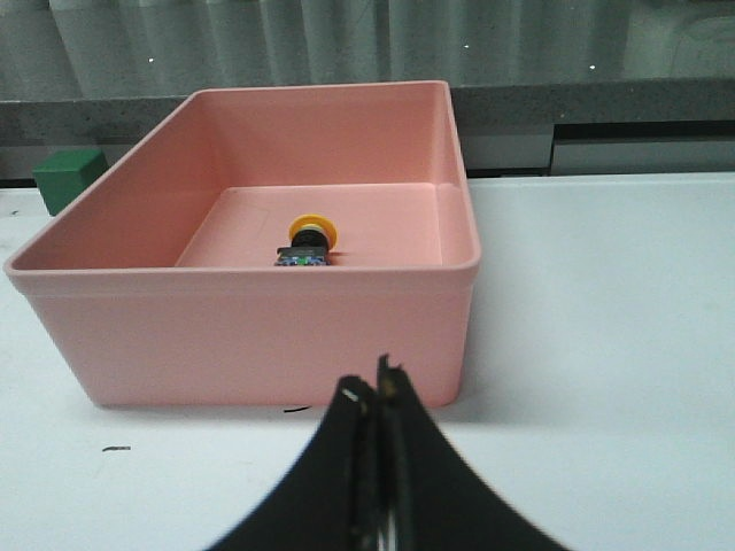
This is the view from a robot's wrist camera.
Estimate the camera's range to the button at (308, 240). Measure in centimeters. Approx. 42.9 centimeters.
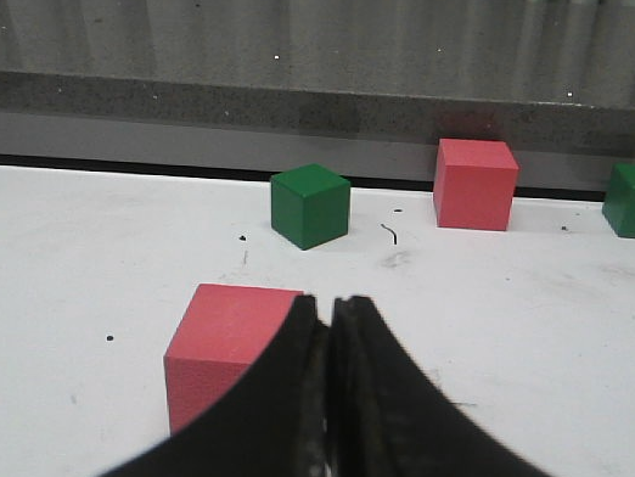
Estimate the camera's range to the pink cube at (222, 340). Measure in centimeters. Approx. 29.3 centimeters.
